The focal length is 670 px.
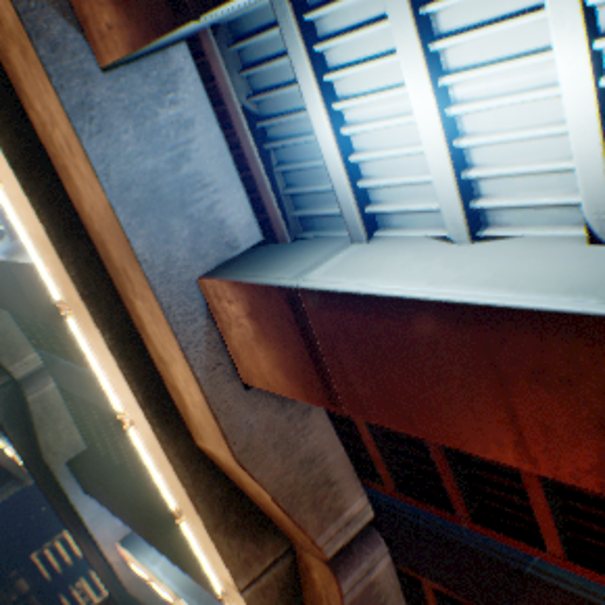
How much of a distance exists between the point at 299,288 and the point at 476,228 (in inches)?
91.9

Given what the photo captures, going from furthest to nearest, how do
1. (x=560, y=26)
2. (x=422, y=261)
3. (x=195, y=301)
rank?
(x=195, y=301) → (x=422, y=261) → (x=560, y=26)

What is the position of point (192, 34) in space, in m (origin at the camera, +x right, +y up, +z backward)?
(-1.58, 3.78, -9.81)

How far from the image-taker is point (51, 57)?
914 centimetres

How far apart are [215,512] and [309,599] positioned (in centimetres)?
336

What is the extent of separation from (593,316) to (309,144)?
5.29 m

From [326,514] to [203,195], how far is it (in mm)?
6575

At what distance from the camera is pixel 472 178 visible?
7798 mm

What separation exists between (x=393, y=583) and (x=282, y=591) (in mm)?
2431

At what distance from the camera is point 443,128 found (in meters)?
7.64

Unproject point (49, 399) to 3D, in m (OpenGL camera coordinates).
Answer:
(-12.07, -4.69, -31.13)

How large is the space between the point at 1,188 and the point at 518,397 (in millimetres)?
8860

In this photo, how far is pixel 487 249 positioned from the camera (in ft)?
25.2

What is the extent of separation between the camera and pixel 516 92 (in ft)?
23.0

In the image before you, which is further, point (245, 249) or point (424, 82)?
point (245, 249)

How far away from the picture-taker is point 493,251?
24.8 ft

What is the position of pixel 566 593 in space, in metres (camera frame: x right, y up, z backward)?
(4.88, -5.43, -12.12)

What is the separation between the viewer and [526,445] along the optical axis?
705 cm

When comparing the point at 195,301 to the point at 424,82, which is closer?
the point at 424,82

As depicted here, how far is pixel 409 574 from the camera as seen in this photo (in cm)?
1489

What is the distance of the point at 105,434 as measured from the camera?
29.2 m

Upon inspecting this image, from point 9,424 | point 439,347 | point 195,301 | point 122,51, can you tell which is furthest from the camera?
point 9,424

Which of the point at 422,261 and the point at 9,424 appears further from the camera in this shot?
the point at 9,424
